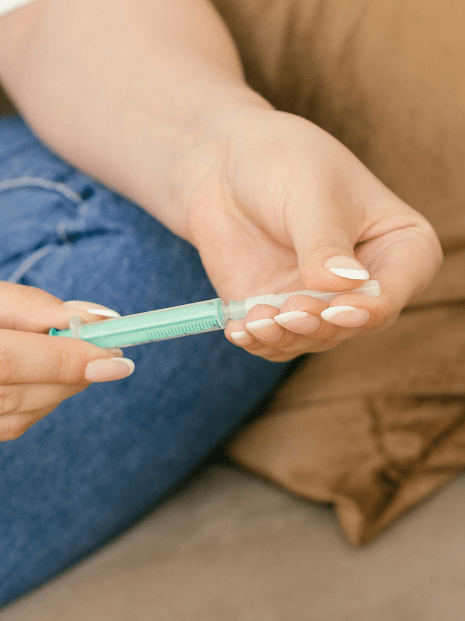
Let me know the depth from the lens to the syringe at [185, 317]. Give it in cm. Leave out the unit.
27.5

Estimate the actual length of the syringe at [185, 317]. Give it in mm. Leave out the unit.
120

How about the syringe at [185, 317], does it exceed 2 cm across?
no

